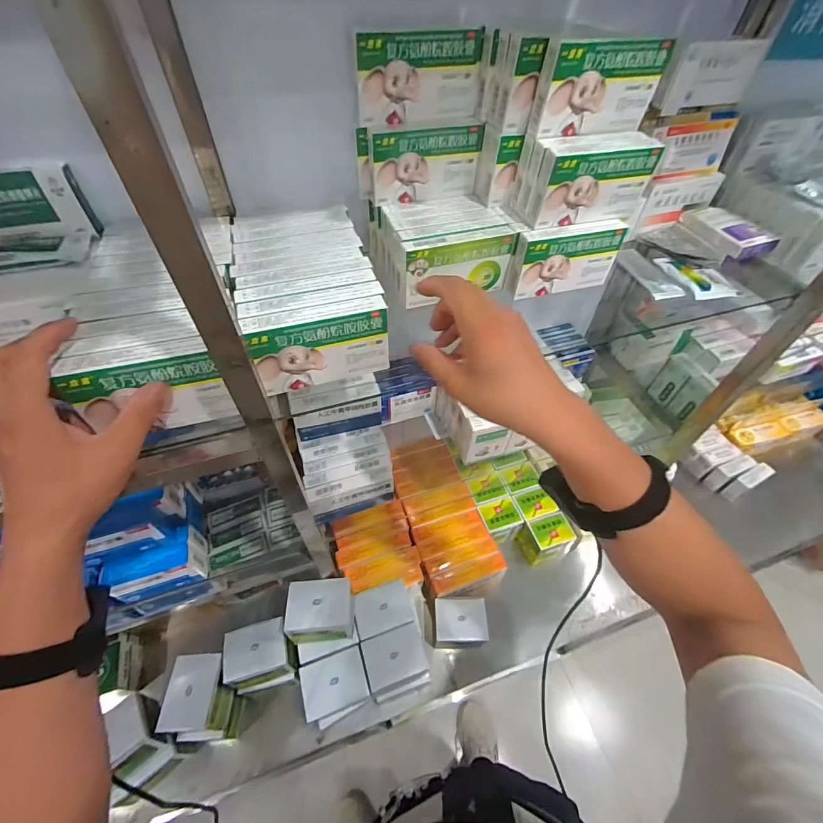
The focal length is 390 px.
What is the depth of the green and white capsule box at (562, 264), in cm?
47.6
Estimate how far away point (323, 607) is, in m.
0.597
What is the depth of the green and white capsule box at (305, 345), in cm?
36.7
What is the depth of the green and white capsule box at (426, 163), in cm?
46.3
